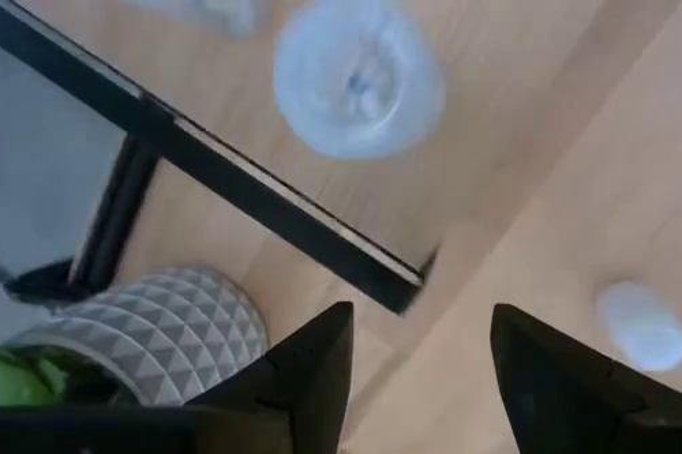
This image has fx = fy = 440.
Prompt: In which lateral direction, left or right, does the white cap at pixel x=648, y=331 sit relative to the gripper?
Response: right

Prompt: As the gripper's camera sees it, which way, up or down, to aim at the white cap at pixel x=648, y=331?
Response: down

Prompt: What's the remaining forward stroke to the white cap at pixel x=648, y=331? In m, please. Number only.
Response: 0.110

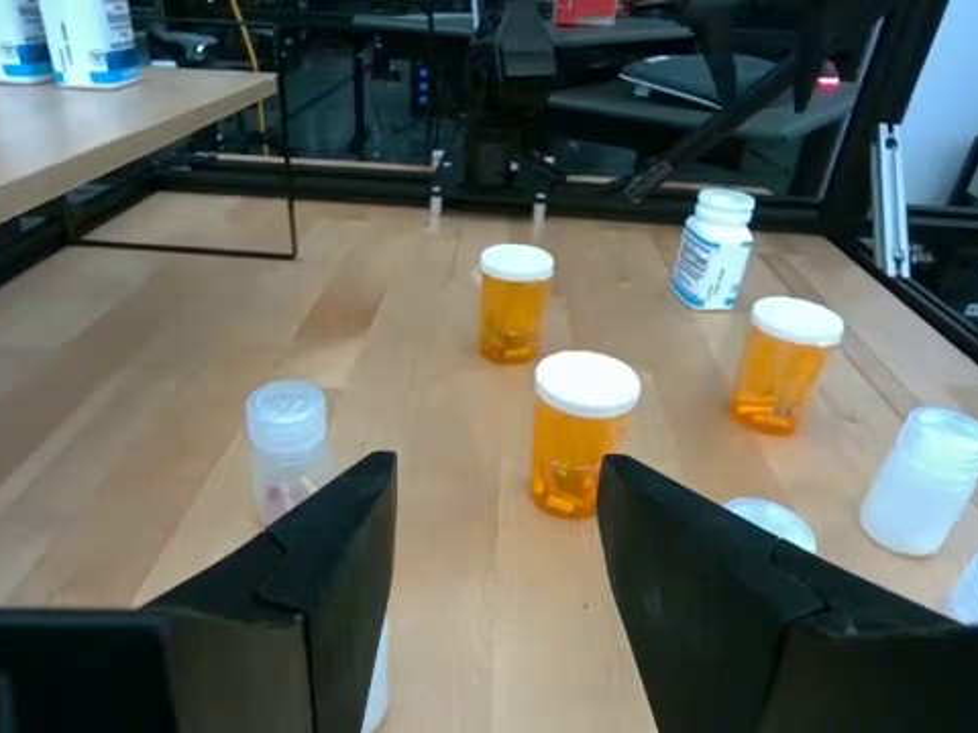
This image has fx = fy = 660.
Prompt: In which lateral direction, left or right, does the orange bottle at pixel x=795, y=326 sit relative to the gripper?
Response: right

Prompt: What's the remaining forward stroke to the white bottle at pixel x=714, y=241? In m, please. Number only.
Response: 0.396

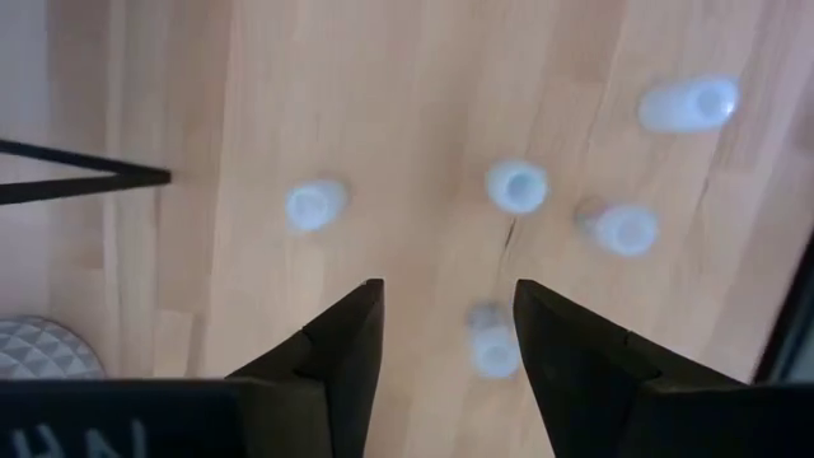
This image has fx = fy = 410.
Prompt: In which lateral direction, left or right, does the white cap at pixel x=318, y=197 sit relative to the gripper?
Response: left

Prompt: What's the remaining forward stroke to the white cap at pixel x=318, y=197? In m, please. Number only.
Response: 0.164

